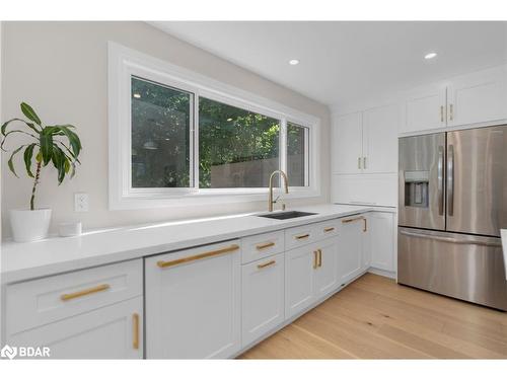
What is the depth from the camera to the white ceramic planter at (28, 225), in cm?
120.5
